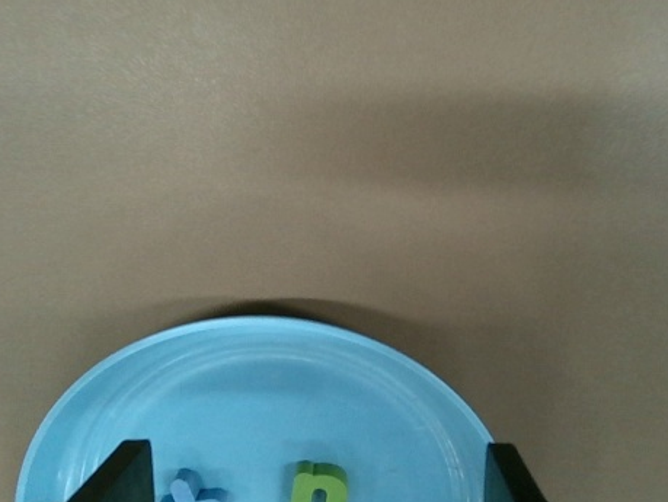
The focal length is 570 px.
the surface at x=386, y=184 depth estimate: 214 millimetres.
the surface at x=578, y=280 distance to camera: 220 millimetres.
3D distance between the surface at x=578, y=280 and the surface at x=143, y=121: 178 millimetres.
camera-to-surface at x=480, y=106 distance: 206 millimetres.
range to the surface at x=29, y=170: 217 millimetres.
3D dist the surface at x=480, y=106 to the surface at x=29, y=170: 171 millimetres.
the surface at x=328, y=443 range from camera: 235 millimetres.
